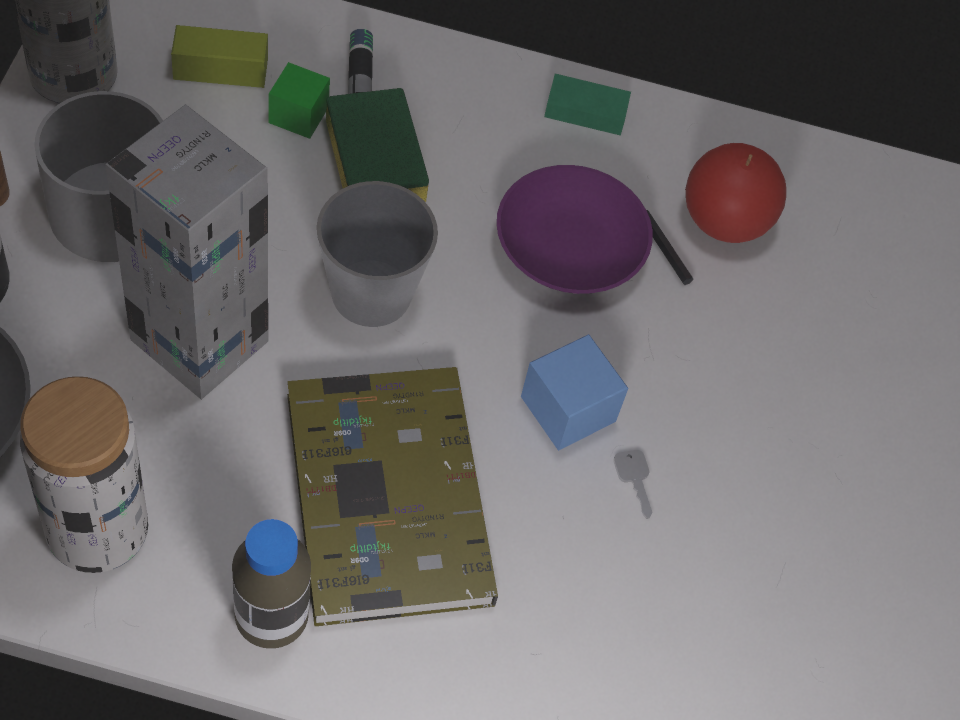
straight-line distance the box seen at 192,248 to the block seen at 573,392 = 27.9 cm
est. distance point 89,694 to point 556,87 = 104.4 cm
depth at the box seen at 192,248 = 95.0 cm
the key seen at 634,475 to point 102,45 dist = 49.7 cm
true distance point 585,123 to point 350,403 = 32.0 cm
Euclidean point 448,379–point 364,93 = 25.0 cm
